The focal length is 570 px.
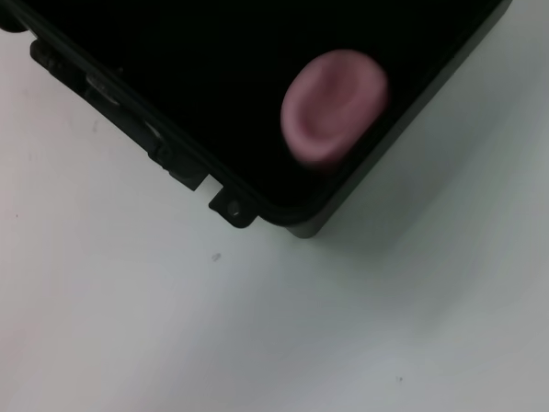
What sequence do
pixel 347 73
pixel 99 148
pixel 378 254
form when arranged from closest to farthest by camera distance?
pixel 347 73 → pixel 378 254 → pixel 99 148

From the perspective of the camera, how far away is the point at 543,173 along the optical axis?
31.1 centimetres

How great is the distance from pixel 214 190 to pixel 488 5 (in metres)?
0.178

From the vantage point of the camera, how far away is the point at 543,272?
302mm

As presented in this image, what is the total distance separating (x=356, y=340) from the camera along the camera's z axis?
0.311 m

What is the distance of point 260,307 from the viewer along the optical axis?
0.324 m

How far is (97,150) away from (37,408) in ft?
0.523

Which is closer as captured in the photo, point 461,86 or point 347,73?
point 347,73

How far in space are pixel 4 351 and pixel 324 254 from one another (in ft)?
0.670

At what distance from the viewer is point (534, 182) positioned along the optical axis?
311 mm

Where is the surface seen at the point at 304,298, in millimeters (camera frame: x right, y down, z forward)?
(17, 52, 320)

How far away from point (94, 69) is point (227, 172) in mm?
76

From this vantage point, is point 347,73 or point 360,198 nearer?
point 347,73

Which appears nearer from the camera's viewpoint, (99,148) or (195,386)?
(195,386)

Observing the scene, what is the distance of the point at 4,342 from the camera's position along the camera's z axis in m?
0.350

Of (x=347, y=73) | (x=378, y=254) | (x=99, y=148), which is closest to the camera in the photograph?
(x=347, y=73)

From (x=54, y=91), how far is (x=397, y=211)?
235 millimetres

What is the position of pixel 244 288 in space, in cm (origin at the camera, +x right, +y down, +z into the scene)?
(-1.7, 4.7, 32.8)

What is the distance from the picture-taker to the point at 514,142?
0.316 metres

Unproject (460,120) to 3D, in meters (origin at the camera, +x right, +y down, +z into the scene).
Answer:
(0.104, -0.048, 0.323)

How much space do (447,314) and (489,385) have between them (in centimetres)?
4.0

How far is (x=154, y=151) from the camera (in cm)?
28.5

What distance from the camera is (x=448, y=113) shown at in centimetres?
32.5
